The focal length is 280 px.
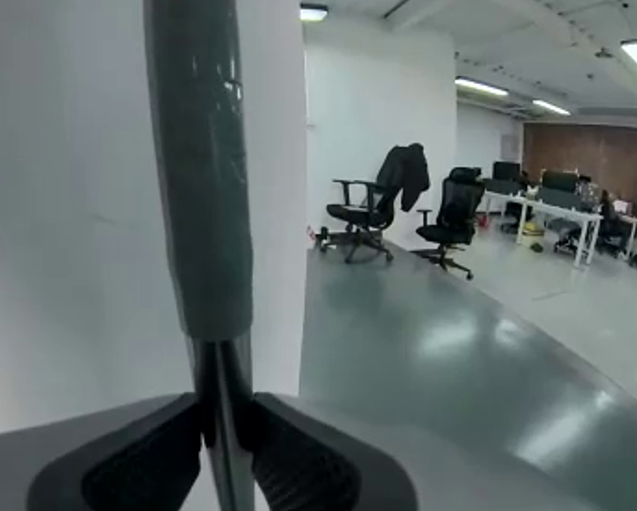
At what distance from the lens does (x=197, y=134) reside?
82 mm

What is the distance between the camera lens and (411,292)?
2366 mm

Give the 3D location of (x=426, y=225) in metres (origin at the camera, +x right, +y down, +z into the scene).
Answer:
(1.350, -0.361, 3.586)

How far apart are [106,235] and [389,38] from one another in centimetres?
396.9

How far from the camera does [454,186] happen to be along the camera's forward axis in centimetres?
343.6

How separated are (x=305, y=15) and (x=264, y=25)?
2755mm

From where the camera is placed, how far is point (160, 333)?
218 mm

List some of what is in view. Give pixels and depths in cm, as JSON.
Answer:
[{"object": "grey handle grip", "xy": [195, 108], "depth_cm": 8.1}]

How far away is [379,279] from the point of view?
2.560m

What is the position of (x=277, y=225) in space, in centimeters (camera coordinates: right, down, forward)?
(-3.2, -2.4, 22.3)

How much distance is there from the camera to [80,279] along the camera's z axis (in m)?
0.178

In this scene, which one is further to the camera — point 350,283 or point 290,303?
point 350,283

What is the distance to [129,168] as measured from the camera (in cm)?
17.0

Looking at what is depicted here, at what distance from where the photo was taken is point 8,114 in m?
0.116

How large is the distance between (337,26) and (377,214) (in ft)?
7.126

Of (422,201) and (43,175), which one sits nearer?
(43,175)

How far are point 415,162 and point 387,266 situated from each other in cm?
103.6

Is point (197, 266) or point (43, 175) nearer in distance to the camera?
point (197, 266)
